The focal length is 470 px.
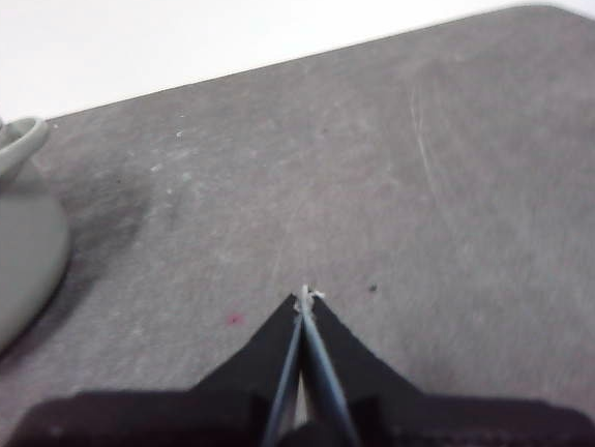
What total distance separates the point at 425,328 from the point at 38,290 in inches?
10.02

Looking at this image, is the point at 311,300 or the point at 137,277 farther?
the point at 137,277

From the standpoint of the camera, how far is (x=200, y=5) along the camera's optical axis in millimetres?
662

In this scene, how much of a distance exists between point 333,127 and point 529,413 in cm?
45.7

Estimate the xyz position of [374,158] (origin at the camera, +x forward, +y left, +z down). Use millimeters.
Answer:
(424, -70, -59)

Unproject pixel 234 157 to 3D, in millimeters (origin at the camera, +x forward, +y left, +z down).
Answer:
(489, 66, -69)

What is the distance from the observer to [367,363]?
9.0 centimetres

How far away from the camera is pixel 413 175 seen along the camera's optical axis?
1.270ft

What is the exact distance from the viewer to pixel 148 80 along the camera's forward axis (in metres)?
0.72

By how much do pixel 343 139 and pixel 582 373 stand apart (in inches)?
12.07

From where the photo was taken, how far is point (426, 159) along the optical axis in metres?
0.40

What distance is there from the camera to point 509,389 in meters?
0.22

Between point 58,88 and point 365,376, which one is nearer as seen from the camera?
point 365,376

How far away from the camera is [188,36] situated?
68.6 cm

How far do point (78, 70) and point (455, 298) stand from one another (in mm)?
660

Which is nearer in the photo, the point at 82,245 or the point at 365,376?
the point at 365,376

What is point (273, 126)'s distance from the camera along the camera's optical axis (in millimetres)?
533
